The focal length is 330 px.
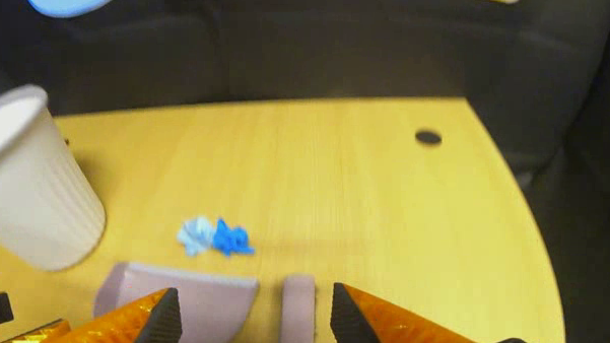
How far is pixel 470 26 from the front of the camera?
0.53m

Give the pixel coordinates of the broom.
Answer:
(293, 342)

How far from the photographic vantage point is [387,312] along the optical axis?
0.392ft

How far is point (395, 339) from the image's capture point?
9.8 centimetres

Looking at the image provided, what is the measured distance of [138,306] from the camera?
115 mm

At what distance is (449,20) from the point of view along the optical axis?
0.52 meters

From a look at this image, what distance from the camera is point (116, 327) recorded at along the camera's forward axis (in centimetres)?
9.4
